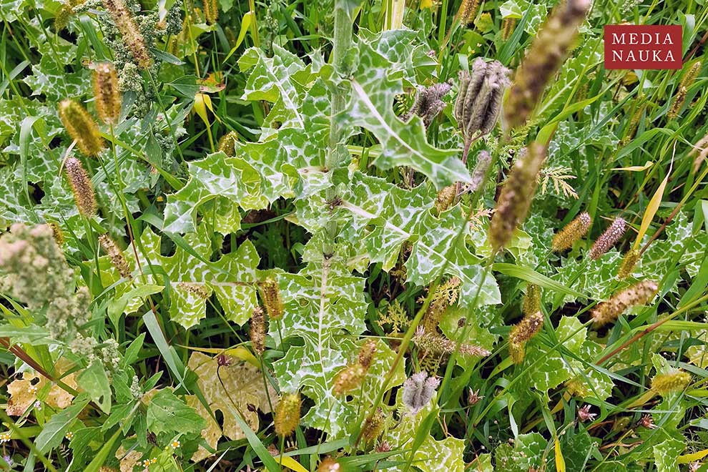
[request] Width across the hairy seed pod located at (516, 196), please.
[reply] 1.5 cm.
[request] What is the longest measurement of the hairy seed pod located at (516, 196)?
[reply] 5.4 cm.
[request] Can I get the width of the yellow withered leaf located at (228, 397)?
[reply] 7.7 cm.
